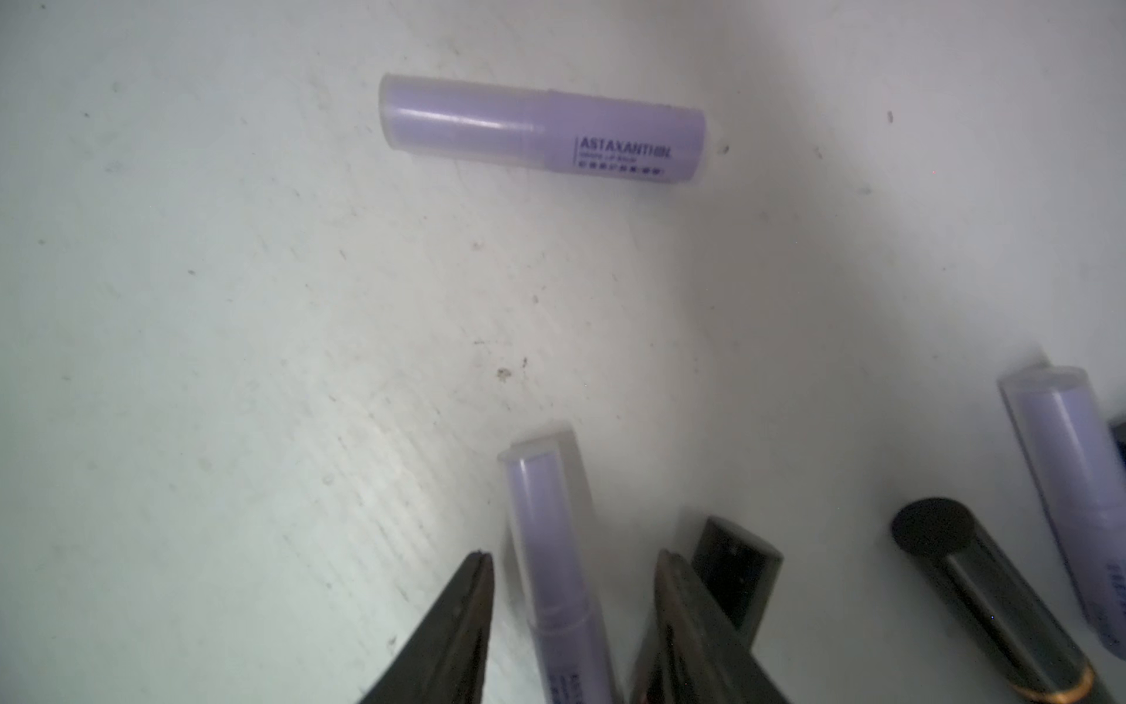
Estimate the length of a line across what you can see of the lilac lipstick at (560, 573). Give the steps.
Real size ~ 1.6 cm
Edge pixels: (522, 580), (584, 569)
Apparent size = sqrt((584 - 522)**2 + (580 - 569)**2) = 63 px
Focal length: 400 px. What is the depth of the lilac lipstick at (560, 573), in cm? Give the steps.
Distance from the camera = focal length * real size / apparent size = 400 * 1.6 / 63 = 10.2 cm
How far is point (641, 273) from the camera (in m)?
0.113
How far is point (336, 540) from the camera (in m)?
0.106
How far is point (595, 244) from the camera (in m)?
0.112
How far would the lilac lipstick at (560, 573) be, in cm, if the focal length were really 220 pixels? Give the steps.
Distance from the camera = focal length * real size / apparent size = 220 * 1.6 / 63 = 5.6 cm
